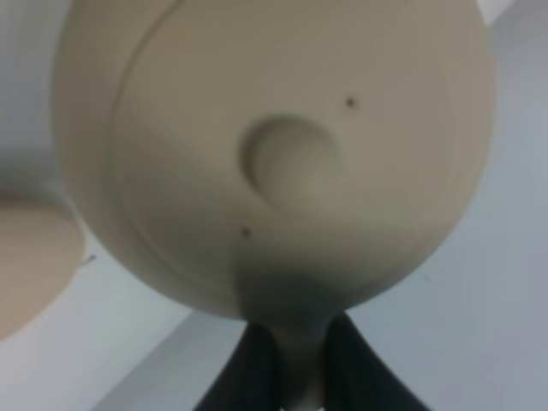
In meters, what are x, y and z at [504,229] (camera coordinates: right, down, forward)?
(0.176, 0.016, 0.393)

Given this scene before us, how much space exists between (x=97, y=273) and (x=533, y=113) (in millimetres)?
328

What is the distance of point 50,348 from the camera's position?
30.3 cm

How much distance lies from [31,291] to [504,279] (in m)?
0.327

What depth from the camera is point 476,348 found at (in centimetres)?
40.1

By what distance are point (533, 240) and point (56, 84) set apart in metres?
0.356

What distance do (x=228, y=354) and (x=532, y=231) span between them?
266mm

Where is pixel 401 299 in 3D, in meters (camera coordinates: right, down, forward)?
(0.102, 0.072, 0.411)

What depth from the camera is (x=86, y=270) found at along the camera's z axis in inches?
10.22

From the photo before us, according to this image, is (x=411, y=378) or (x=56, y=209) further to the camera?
(x=411, y=378)

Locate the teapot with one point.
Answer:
[282, 145]

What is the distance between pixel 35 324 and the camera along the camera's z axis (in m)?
0.267

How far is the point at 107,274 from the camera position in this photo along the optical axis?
0.279 metres

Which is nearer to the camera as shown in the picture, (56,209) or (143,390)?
(56,209)

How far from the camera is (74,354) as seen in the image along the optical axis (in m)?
0.339

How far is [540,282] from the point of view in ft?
1.266

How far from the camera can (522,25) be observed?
1.290 feet

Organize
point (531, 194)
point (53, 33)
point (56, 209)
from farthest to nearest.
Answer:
point (531, 194) > point (56, 209) > point (53, 33)
